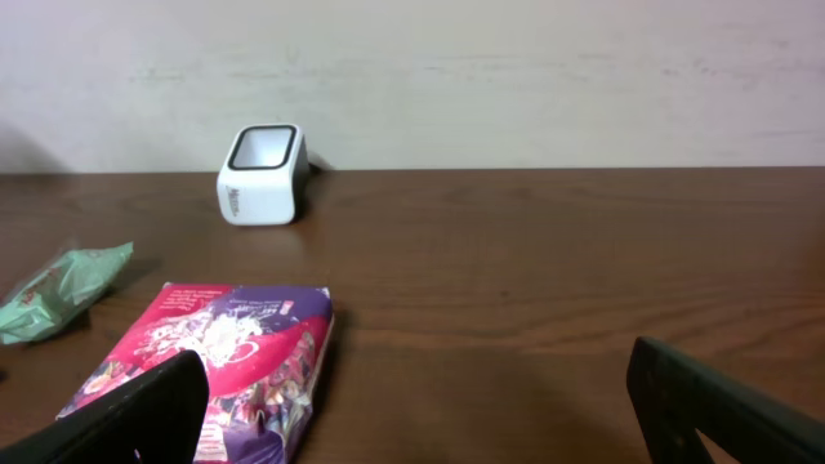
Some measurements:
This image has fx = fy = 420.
Exercise: find the lateral displacement from the fingertips to the white barcode scanner.
left: 6.5 in
Tool tip moves 40 in along its heading. Still short of the white barcode scanner afterwards?
no
